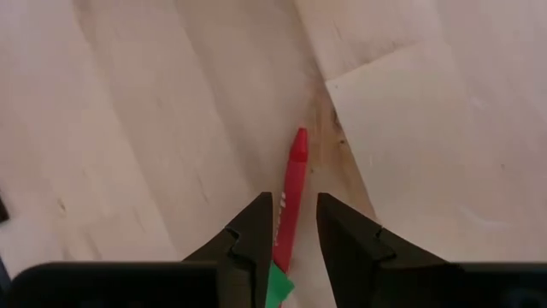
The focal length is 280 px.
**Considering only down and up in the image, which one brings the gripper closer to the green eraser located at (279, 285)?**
Down

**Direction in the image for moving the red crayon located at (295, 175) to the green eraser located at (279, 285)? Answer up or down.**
Down

